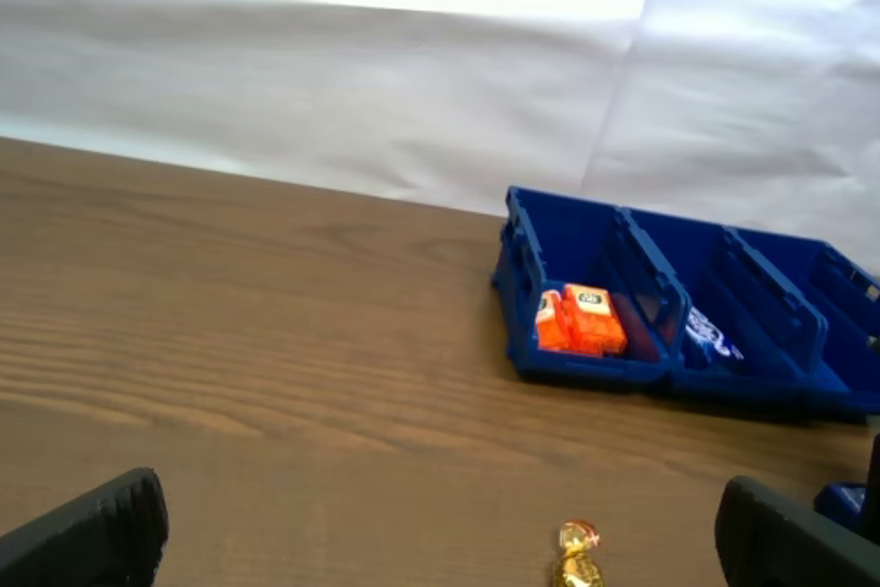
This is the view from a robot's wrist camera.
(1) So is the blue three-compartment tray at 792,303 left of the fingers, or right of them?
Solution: Pretty sure it's right.
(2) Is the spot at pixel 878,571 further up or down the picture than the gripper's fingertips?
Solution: In the picture, the spot at pixel 878,571 appears further down.
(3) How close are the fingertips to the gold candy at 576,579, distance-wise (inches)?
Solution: 8.1 inches, roughly.
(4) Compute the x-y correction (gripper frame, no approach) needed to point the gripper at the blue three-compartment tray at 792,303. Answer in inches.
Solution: Go 9.3 inches right and 4.2 inches down.
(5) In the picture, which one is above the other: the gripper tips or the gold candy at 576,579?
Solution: In the picture, the gripper tips are above the gold candy at 576,579.
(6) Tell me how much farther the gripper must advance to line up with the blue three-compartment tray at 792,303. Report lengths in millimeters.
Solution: 300 millimeters forward.
